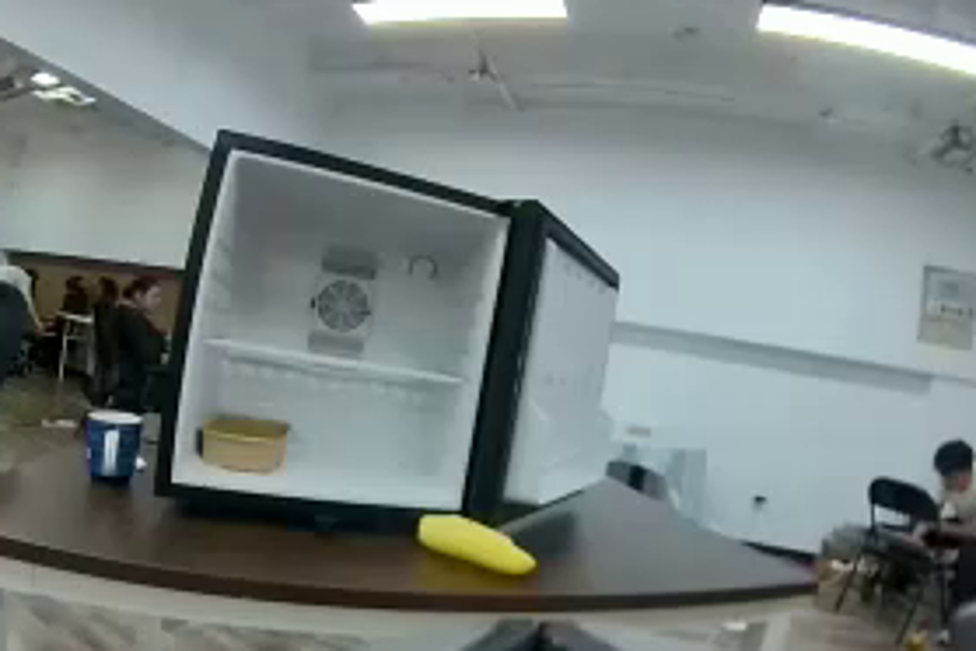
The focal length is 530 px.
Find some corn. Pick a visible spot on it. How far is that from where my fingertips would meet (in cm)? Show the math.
Where the fingertips would meet: pixel (557, 605), depth ≈ 11.0 cm
Corn: pixel (481, 544), depth ≈ 65.5 cm
Forward = object depth - fingertip depth = 65.5 - 11.0 = 54.5 cm
Right of the fingertips ≈ -5.9 cm
Down from the fingertips ≈ 17.9 cm
Distance = sqrt(forward^2 + right^2 + down^2) = sqrt(54.5^2 + (-5.9)^2 + 17.9^2) = 57.7 cm
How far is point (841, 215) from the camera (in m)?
3.455
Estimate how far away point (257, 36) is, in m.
3.411
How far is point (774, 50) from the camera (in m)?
2.994
